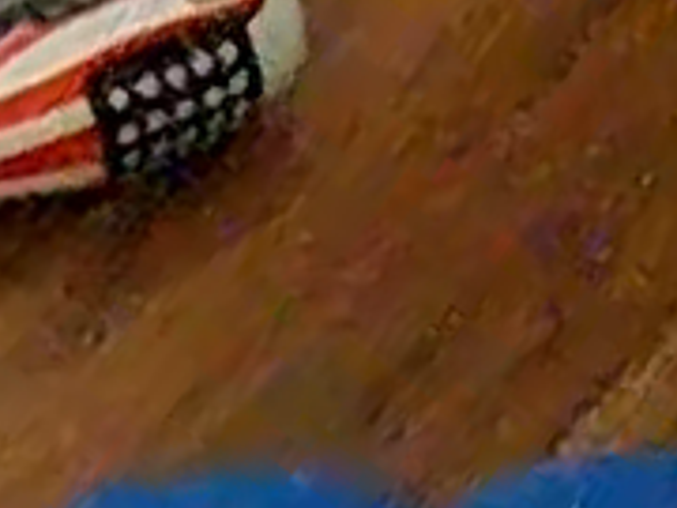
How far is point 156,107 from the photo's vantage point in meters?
0.411

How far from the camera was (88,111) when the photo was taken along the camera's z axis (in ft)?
1.320

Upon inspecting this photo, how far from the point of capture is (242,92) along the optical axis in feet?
1.374

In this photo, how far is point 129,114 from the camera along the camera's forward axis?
0.409 metres

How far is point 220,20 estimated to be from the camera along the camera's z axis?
0.414 metres

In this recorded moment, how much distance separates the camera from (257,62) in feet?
1.379
